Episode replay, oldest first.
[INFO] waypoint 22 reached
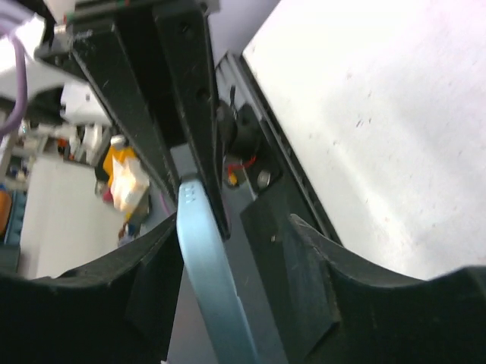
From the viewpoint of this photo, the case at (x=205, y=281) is 9.2 cm away.
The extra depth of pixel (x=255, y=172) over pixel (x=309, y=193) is 9.5 cm.
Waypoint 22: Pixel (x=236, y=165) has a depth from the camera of 58.7 cm.
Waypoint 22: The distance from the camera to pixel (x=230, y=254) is 56.6 cm.
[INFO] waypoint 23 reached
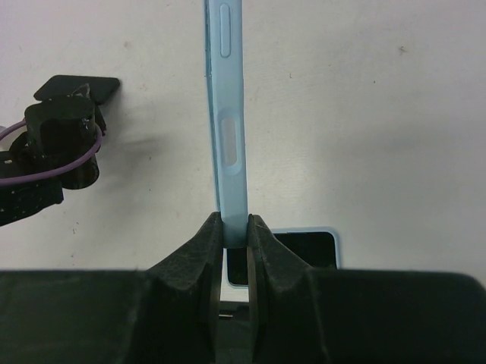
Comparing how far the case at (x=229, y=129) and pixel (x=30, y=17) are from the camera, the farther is pixel (x=30, y=17).
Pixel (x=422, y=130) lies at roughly 35.9 cm from the camera.
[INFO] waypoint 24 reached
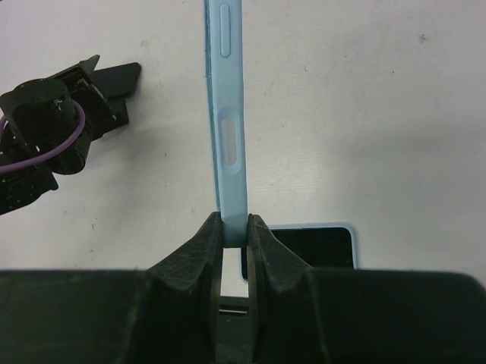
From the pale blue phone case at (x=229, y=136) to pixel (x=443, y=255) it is 32.5 cm.
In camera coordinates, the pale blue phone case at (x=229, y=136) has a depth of 11.8 cm.
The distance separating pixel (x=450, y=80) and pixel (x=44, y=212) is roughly 72.0 cm.
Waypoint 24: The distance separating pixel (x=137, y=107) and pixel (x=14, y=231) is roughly 40.3 cm.
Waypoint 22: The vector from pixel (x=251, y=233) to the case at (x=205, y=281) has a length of 44.5 cm.
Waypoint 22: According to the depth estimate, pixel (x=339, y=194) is 42.0 cm from the camera.
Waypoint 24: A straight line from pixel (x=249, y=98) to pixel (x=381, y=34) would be 19.3 cm long.
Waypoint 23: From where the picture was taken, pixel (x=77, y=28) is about 58.6 cm away.
